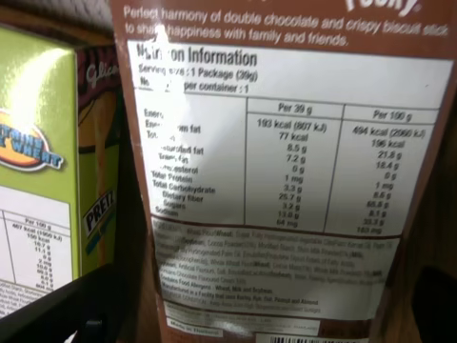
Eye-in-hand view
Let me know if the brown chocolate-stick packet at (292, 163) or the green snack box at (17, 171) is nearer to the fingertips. the brown chocolate-stick packet
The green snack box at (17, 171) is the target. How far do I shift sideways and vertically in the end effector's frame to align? 7.1 cm to the left, then 3.3 cm up
